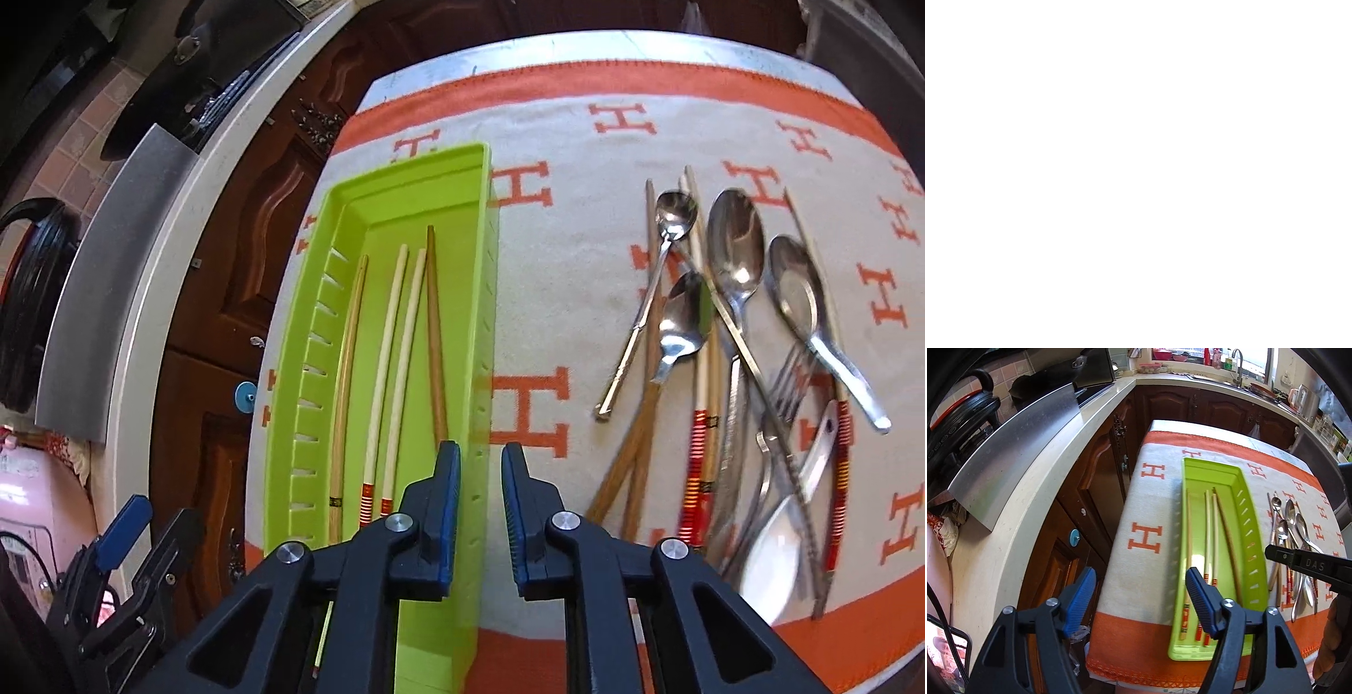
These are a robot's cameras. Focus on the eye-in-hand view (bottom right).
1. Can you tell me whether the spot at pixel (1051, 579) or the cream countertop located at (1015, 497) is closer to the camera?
The cream countertop located at (1015, 497)
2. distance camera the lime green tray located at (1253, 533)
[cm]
~19.6 centimetres
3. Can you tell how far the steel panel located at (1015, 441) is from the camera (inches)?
~6.4 inches
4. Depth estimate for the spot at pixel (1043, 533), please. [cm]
~22.7 centimetres
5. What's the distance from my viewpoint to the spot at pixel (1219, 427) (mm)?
~767 millimetres
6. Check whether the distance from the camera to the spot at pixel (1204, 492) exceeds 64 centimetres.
No
